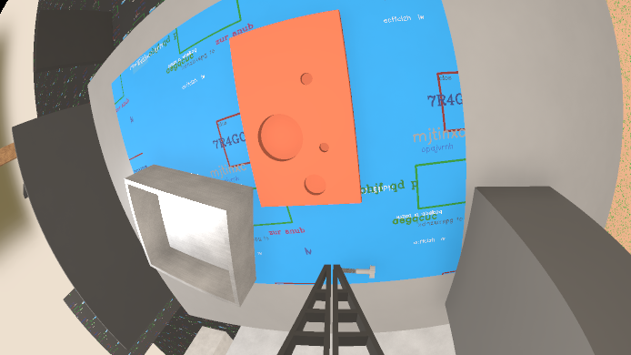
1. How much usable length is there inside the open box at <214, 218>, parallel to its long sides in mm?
approximately 151 mm
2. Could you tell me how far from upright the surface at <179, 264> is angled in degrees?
approximately 0°
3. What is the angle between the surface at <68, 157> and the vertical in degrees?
approximately 0°
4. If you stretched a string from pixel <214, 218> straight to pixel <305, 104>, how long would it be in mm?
approximately 177 mm
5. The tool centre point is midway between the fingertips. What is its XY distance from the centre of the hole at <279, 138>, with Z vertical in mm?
approximately 82 mm
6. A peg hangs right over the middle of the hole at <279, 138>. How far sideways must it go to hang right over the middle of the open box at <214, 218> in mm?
approximately 171 mm
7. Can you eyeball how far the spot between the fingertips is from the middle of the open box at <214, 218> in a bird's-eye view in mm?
approximately 201 mm
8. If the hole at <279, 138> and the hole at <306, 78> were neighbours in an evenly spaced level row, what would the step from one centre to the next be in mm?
approximately 58 mm
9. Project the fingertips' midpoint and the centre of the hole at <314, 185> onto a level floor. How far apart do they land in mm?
approximately 33 mm
